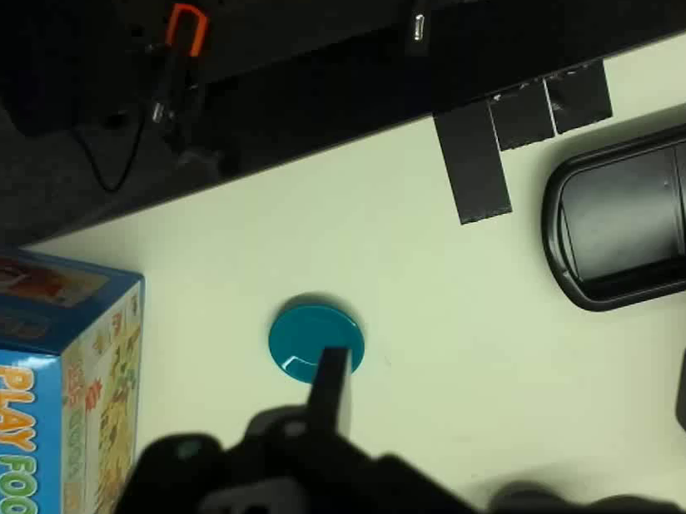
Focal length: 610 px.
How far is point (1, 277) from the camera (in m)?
0.57
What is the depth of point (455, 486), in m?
0.71
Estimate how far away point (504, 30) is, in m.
0.54
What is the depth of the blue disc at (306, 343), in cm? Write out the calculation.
Actual size ≈ 9.7 cm
Edges: (270, 353), (359, 329)
Size in the image = √((359 − 270)² + (353 − 329)²) = 92 px
Distance = focal length × actual size ÷ size in the image = 610 × 9.7 ÷ 92 = 64.3 cm
